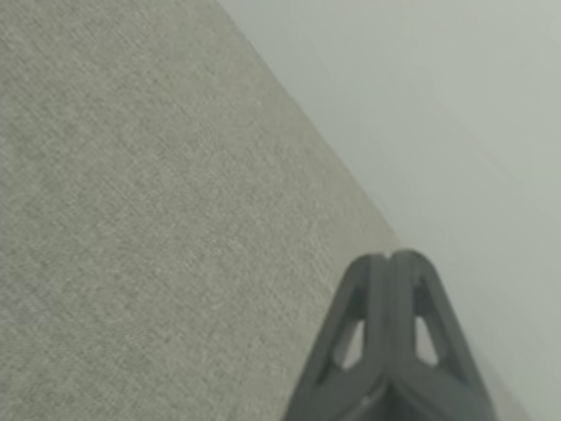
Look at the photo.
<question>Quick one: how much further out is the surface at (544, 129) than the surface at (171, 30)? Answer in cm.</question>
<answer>25.8 cm</answer>
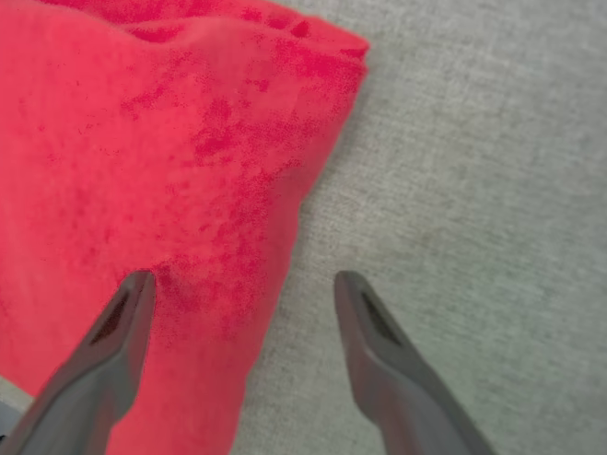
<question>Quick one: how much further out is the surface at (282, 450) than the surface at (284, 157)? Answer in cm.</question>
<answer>2.8 cm</answer>
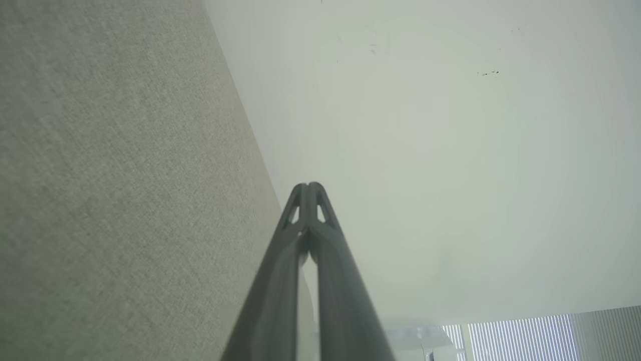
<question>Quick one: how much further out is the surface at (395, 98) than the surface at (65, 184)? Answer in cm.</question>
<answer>44.2 cm</answer>
